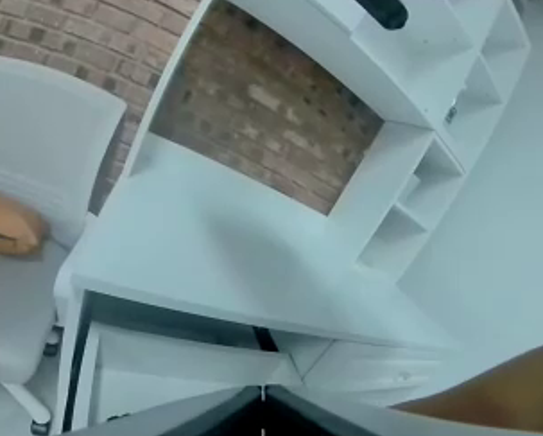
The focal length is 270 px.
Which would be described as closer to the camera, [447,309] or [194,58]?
[194,58]

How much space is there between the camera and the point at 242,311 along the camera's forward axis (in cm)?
30.8

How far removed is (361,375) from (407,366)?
0.570 ft

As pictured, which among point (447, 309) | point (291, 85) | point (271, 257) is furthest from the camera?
point (447, 309)

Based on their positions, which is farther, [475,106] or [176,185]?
[475,106]

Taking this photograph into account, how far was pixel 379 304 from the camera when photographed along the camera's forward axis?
0.63m

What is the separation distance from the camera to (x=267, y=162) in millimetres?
949

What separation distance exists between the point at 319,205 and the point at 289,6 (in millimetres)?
715

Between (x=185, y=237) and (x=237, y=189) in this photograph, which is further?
(x=237, y=189)

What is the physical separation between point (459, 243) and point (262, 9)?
1.10 meters

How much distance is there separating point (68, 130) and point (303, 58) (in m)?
0.73

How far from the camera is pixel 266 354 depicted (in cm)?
43.2

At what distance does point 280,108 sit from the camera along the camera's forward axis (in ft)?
2.91

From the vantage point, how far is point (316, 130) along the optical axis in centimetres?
96.8

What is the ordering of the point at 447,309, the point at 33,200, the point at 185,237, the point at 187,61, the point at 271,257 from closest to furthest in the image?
the point at 185,237 < the point at 271,257 < the point at 33,200 < the point at 187,61 < the point at 447,309

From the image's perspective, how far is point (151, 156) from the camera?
2.323ft

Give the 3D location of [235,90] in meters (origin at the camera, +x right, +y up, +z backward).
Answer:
(-0.107, 0.395, -0.813)

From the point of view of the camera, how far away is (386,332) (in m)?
0.49

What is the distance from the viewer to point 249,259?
0.46m

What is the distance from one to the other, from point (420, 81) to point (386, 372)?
911 mm

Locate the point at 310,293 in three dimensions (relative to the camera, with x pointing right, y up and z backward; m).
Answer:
(0.071, -0.133, -0.468)

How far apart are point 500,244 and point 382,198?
0.57m

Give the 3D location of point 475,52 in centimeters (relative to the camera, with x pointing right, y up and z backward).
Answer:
(64.0, 54.3, -70.1)
